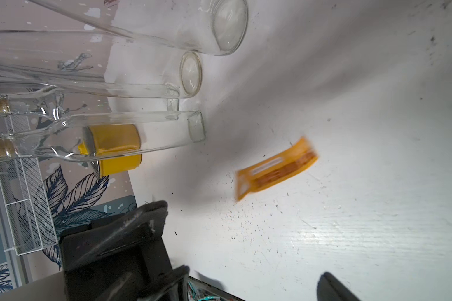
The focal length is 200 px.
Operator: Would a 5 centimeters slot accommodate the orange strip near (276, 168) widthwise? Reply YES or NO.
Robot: YES
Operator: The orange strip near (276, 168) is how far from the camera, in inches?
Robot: 10.0 inches
